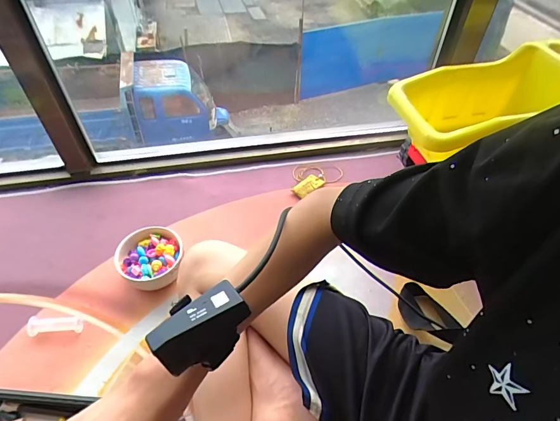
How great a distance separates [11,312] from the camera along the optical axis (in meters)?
0.569

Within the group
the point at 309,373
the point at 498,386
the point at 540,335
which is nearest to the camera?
the point at 540,335

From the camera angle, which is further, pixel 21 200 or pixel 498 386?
pixel 21 200

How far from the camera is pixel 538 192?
0.703 ft

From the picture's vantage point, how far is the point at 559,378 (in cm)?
23.2

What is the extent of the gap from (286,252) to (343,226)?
0.055 m

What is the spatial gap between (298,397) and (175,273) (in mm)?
262

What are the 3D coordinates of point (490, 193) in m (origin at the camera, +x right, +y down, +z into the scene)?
(0.133, -0.011, 0.234)

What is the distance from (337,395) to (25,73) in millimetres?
667

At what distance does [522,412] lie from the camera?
252 mm

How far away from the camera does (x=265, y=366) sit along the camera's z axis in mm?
471

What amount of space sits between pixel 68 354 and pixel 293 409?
341mm

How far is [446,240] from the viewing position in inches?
10.81

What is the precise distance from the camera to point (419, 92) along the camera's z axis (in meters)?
0.638

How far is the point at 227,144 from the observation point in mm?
822

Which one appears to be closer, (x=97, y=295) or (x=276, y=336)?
(x=276, y=336)

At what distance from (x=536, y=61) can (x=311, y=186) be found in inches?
17.51

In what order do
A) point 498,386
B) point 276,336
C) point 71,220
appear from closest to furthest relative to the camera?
point 498,386
point 276,336
point 71,220

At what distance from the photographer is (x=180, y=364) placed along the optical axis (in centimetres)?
26.0

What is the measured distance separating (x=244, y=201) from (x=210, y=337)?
0.488 metres

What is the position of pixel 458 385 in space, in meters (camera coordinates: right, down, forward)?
(0.142, 0.139, 0.296)

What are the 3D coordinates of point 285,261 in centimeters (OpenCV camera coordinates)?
(0.5, 4.5, 33.0)

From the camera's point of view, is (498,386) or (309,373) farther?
(309,373)
